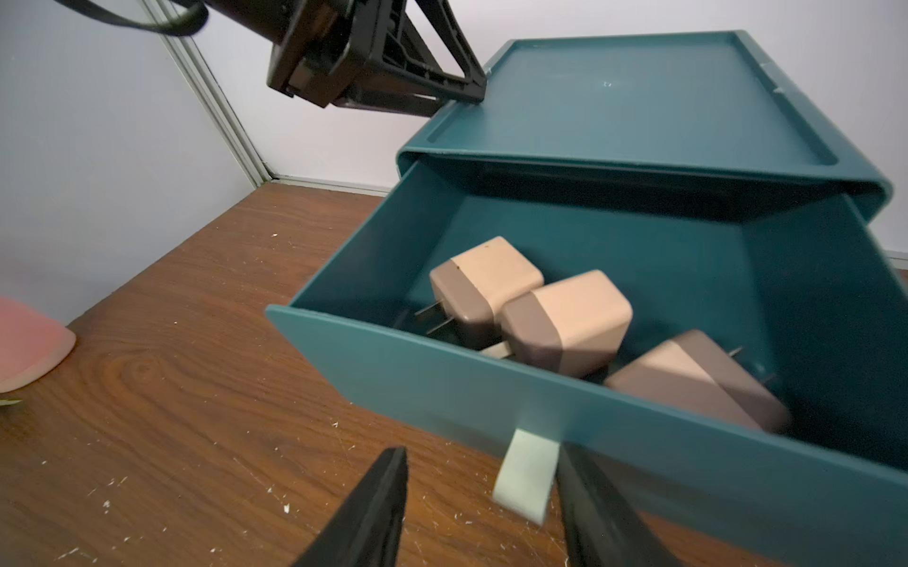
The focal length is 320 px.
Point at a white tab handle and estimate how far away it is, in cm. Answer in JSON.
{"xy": [525, 474], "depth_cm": 9.7}
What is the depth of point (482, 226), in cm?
21.7
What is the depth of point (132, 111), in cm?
51.8
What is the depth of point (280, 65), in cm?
14.8
